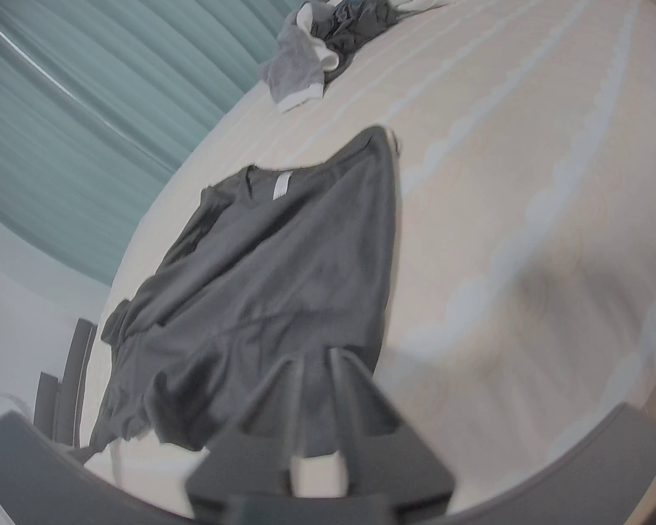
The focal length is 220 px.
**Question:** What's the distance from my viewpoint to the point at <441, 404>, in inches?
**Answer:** 3.1

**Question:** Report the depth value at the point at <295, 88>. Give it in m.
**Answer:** 0.298

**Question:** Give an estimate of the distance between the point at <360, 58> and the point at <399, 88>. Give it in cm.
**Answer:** 18.9

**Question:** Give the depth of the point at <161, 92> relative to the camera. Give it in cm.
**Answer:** 93.5

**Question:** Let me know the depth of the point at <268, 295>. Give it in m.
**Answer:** 0.152

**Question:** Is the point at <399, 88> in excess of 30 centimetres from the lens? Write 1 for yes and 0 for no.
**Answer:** 0

